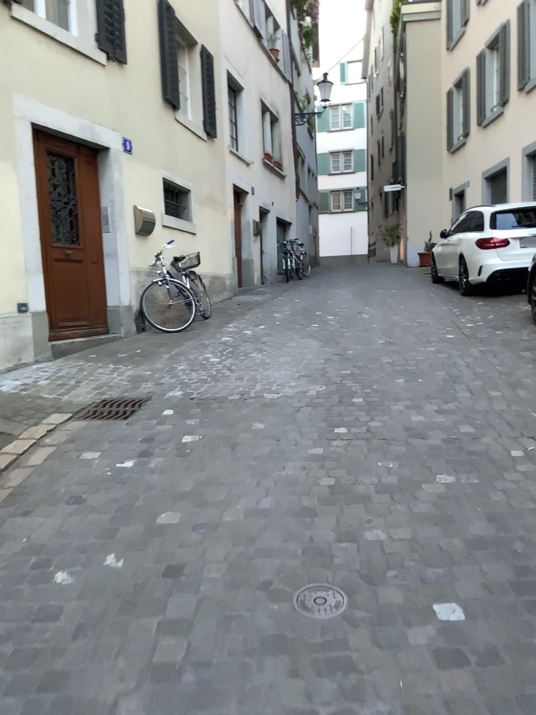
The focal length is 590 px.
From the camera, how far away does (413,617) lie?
1.87m

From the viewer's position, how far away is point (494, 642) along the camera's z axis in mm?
1735

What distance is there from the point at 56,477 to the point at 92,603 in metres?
1.16

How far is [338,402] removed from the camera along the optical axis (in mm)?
4062

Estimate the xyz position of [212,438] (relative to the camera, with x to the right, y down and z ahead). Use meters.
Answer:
(-0.32, 0.53, 3.51)

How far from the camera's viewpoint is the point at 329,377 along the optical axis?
469 centimetres

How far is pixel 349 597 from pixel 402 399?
2.22 metres

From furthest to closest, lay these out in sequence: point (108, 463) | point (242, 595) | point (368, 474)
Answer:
point (108, 463)
point (368, 474)
point (242, 595)

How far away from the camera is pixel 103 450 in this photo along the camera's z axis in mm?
3414

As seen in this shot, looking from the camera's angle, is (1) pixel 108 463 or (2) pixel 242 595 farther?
(1) pixel 108 463

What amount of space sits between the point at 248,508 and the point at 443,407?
1.74 metres

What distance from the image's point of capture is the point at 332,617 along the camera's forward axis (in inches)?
74.8

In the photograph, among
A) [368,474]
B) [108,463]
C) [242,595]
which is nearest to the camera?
[242,595]

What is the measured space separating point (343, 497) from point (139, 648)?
1.17m

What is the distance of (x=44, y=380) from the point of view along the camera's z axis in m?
4.90

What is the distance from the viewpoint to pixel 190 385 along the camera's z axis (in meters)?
4.67

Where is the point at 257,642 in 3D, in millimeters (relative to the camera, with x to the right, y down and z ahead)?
(-31, 897, 1812)

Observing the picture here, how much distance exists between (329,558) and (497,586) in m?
0.59

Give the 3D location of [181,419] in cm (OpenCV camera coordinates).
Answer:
(-56, 46, 388)

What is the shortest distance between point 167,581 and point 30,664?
53cm

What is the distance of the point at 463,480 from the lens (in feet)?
9.08
